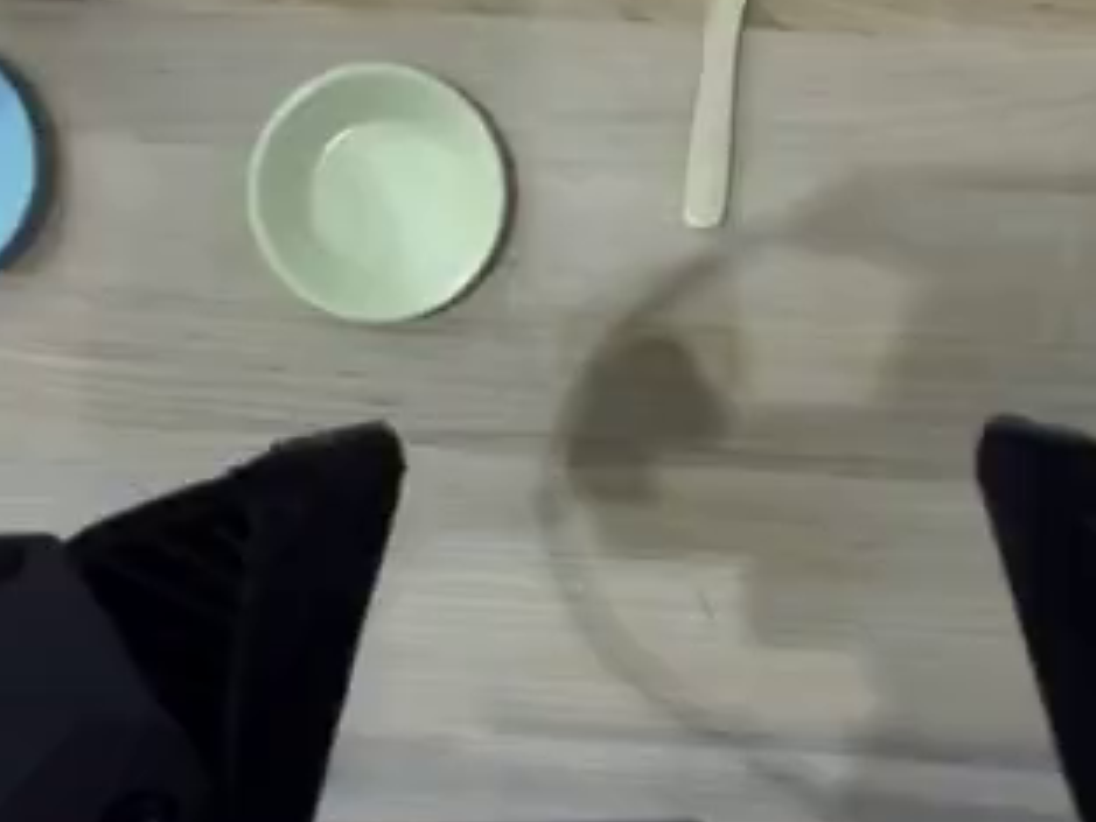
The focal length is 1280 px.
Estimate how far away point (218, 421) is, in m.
0.41
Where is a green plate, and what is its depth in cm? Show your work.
Location: (376, 166)
Edges: (250, 192), (509, 192)
Size in the image = 509 − 250 = 259 px
True size ≈ 8.0 cm
Depth = focal length × true size / size in the image = 1280 × 8.0 / 259 = 39.5 cm
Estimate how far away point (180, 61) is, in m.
0.40
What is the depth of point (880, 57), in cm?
39.1
